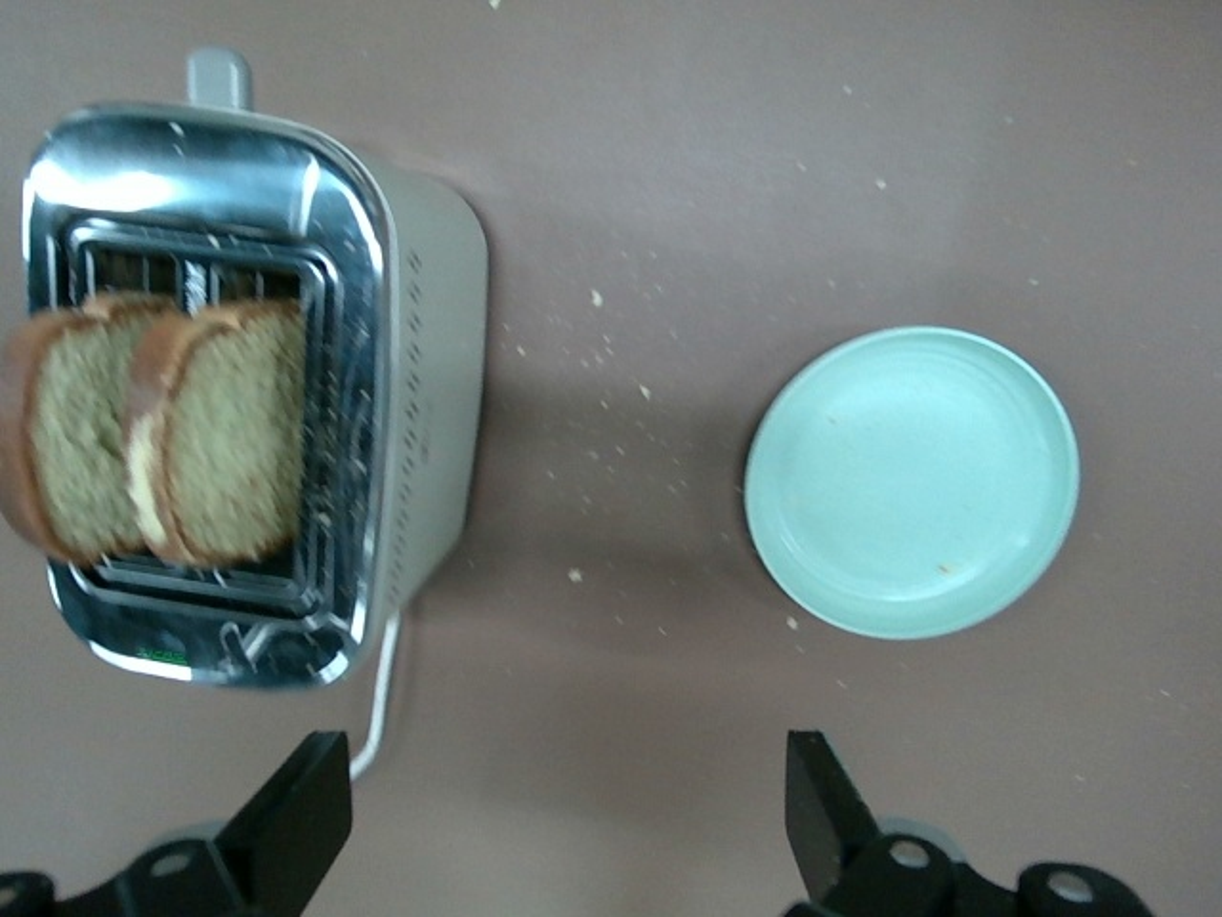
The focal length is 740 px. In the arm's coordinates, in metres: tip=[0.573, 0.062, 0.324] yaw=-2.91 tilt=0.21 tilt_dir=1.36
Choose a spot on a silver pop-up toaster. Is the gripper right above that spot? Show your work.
Silver pop-up toaster: pixel (411, 409)
Spot straight below the gripper: (645, 426)
Gap right in the picture ≈ -0.097 m
Gap up in the picture ≈ 0.040 m
Picture right, in the arm's axes = (cos(yaw), sin(yaw)) = (cos(-2.91), sin(-2.91)) = (-0.973, -0.230)
Picture up, in the arm's axes = (-sin(yaw), cos(yaw)) = (0.230, -0.973)
Move = gap right × picture right + gap up × picture up = -0.097 × (-0.973, -0.230) + 0.040 × (0.230, -0.973) = (0.104, -0.017) m
Target = tip + move = (0.573, 0.062) + (0.104, -0.017) = (0.677, 0.045) m
Length of the move = √(0.104² + (-0.017)²) = 0.105 m
Lined up (within 0.02 m)? 0.105 ≥ 0.02, so no
